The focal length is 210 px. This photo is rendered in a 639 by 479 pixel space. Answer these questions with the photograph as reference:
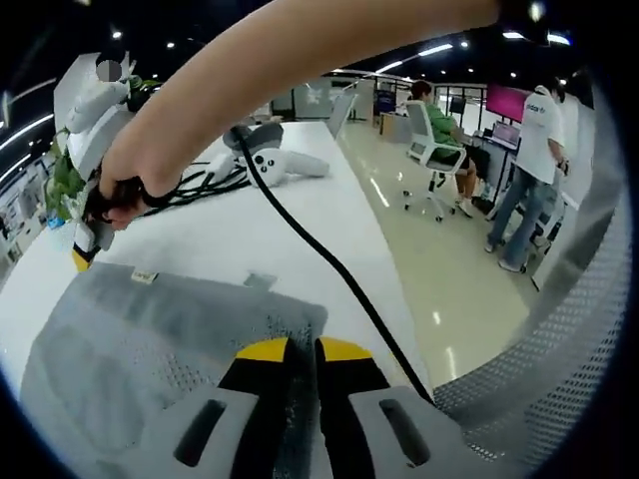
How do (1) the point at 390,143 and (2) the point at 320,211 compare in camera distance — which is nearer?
(2) the point at 320,211

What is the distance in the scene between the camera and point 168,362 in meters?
0.102

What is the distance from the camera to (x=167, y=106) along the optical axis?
70 millimetres

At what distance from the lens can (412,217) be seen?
177.4 centimetres

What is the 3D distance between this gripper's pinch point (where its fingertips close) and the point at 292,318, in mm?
20

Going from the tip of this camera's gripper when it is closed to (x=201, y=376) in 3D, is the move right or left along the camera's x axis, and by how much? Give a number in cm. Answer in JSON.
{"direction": "left", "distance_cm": 6.8}

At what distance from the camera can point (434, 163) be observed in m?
1.480

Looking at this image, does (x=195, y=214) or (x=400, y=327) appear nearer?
(x=400, y=327)

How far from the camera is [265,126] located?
41.4cm

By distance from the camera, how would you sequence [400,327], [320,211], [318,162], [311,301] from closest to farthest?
[400,327]
[311,301]
[320,211]
[318,162]

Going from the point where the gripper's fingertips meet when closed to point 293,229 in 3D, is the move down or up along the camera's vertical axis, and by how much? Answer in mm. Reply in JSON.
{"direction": "up", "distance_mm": 65}

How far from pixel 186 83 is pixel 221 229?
0.183 m

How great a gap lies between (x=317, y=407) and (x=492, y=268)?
70.84 inches

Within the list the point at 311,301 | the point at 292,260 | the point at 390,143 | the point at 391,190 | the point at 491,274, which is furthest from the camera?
the point at 390,143

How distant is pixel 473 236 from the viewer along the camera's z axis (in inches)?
60.34

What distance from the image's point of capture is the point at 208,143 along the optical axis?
3.76 inches

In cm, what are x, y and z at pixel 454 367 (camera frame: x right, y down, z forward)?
(69.6, 61.2, 72.2)

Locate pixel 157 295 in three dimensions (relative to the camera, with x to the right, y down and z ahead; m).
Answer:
(-0.140, 0.048, 0.148)

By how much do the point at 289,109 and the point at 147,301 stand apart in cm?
651.2

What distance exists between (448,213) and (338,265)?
86.11 inches

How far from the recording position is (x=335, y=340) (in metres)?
0.102

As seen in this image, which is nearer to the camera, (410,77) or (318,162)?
(318,162)

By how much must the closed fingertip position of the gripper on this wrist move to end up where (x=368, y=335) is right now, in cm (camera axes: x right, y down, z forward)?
(4.0, 1.2, 0.4)

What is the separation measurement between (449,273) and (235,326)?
1465 millimetres

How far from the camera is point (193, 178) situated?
386mm

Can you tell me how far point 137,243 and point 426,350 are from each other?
1144mm

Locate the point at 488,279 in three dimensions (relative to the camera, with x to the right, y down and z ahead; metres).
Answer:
(1.283, 0.271, 1.124)
